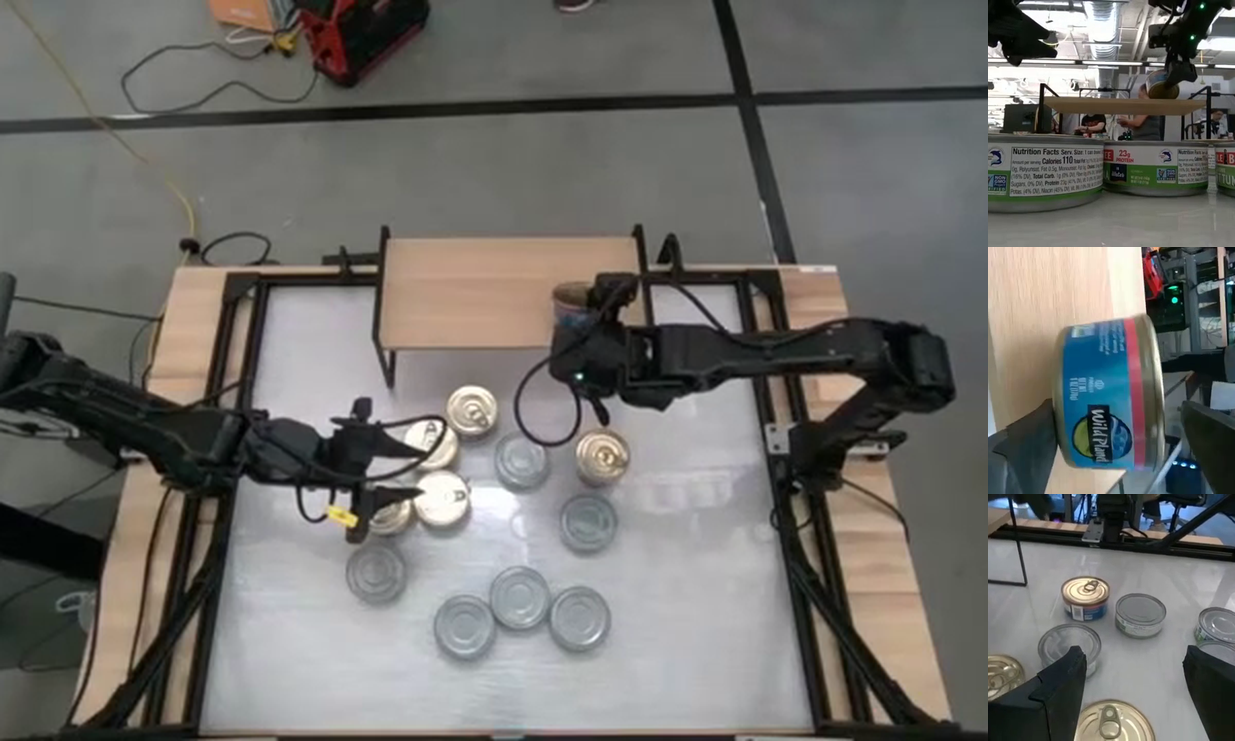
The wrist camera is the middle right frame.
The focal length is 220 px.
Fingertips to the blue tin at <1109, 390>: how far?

I'd put it at 2.4 centimeters.

